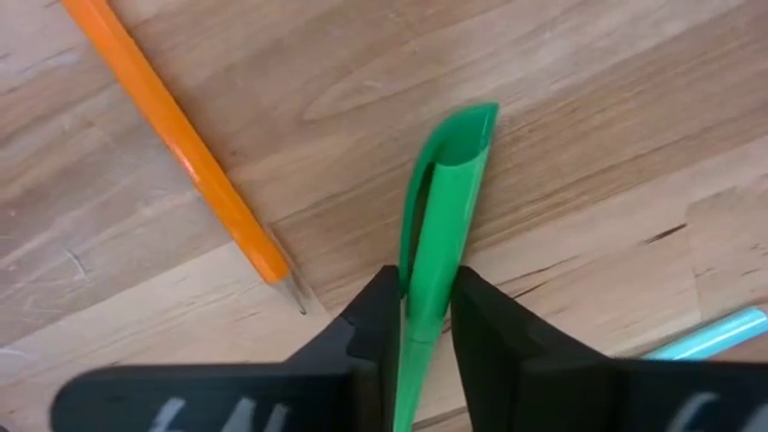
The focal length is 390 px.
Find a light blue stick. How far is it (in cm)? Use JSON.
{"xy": [711, 334], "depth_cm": 12.0}
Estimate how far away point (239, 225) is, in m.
0.096
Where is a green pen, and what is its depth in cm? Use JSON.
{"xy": [443, 204], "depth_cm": 9.5}
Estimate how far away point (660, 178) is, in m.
0.102
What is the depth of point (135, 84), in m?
0.082
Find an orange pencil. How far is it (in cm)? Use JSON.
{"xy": [181, 144], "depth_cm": 8.8}
